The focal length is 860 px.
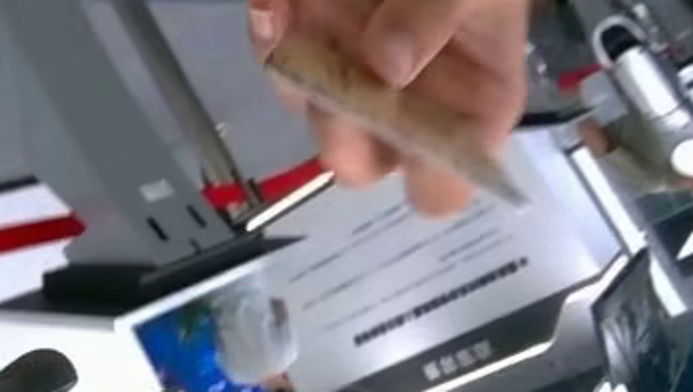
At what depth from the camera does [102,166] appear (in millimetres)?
1325

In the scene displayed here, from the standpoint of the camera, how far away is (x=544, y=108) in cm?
334.4

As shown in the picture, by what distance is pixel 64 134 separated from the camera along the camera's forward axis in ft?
4.30

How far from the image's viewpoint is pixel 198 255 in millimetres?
1380

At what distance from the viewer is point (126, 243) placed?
1331mm

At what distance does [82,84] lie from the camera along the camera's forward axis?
137.7 cm
